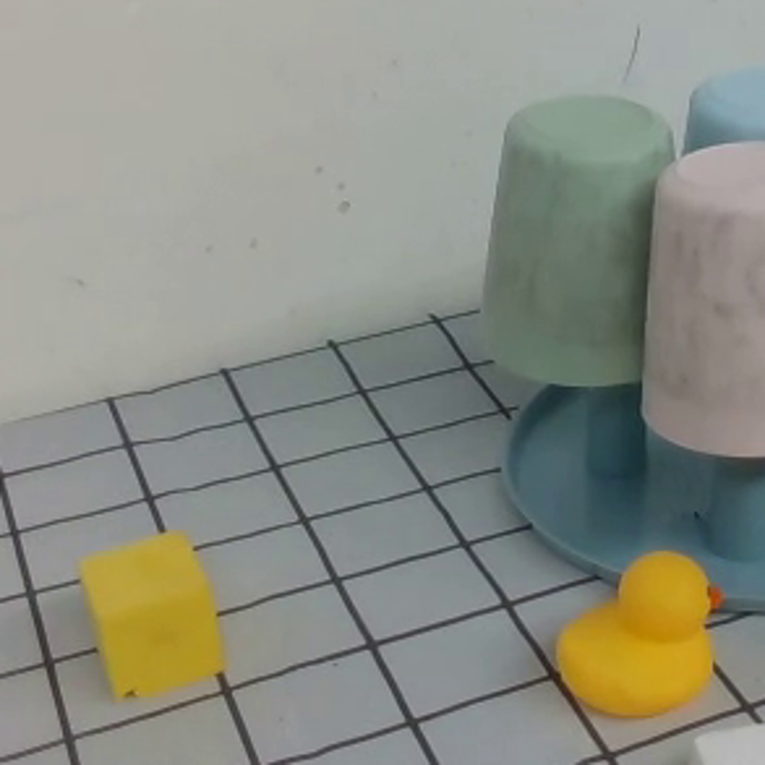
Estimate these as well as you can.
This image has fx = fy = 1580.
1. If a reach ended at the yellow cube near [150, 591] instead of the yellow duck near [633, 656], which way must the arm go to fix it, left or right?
right
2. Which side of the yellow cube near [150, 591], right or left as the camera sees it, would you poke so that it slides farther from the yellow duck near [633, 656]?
right
